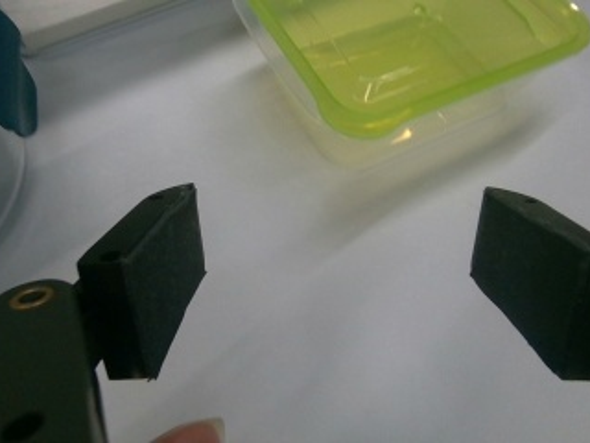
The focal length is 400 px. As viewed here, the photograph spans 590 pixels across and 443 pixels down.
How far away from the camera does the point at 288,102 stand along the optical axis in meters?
0.22

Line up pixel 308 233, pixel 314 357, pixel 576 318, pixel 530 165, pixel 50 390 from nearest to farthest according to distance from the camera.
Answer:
1. pixel 50 390
2. pixel 576 318
3. pixel 314 357
4. pixel 308 233
5. pixel 530 165

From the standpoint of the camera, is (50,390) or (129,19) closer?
(50,390)

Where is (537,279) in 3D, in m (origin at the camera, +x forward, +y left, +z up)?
(0.083, -0.052, -0.012)

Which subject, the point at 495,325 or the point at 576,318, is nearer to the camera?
the point at 576,318

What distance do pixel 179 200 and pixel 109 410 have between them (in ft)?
0.31

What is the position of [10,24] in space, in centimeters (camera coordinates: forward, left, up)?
(15.1, 10.4, 7.2)

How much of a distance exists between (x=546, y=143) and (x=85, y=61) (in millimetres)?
257

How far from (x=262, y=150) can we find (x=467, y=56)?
14.3cm

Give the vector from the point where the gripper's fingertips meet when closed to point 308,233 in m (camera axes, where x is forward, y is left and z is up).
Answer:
(0.074, 0.003, -0.010)

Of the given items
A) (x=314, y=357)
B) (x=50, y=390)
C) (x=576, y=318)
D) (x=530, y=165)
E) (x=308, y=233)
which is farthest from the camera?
(x=530, y=165)

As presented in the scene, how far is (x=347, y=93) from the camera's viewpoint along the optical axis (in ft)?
0.72

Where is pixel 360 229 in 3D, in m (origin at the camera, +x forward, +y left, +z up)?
(0.184, -0.031, -0.004)

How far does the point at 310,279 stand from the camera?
6.74 inches

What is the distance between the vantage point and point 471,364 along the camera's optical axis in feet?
0.53

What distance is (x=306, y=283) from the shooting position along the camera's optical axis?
17.1 centimetres

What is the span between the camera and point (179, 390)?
0.487ft

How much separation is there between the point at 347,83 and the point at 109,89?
127mm

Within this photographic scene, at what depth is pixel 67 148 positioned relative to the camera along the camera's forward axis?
0.19 m

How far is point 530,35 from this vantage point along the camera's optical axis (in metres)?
0.20

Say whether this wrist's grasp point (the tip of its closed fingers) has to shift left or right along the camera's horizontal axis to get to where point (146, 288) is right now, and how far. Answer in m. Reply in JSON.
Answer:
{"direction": "left", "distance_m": 0.038}

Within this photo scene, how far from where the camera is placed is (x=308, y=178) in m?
0.20

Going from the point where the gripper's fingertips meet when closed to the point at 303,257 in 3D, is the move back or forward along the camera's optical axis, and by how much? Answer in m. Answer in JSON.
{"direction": "forward", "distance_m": 0.068}

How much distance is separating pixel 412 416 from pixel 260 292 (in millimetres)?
76

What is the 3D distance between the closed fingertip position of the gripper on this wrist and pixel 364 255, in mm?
77

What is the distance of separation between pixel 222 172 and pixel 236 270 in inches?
1.99

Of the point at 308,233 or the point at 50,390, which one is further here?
the point at 308,233
